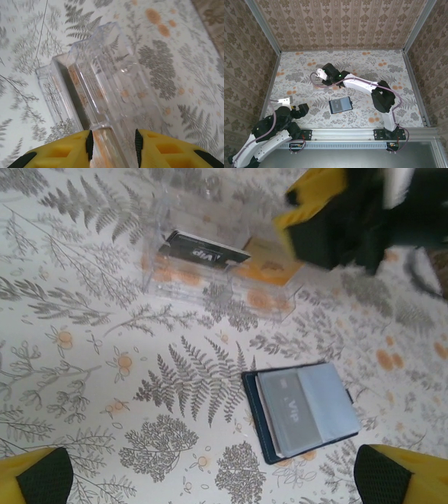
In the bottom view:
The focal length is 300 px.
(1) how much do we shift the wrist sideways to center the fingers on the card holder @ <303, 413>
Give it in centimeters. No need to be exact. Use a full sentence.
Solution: Seen from the wrist camera, the card holder @ <303, 413> is offset from the fingertips by 11 cm to the right.
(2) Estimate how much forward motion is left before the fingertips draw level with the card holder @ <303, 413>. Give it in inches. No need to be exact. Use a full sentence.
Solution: Along where the gripper points, the separation between its tips and the card holder @ <303, 413> is 9 in.
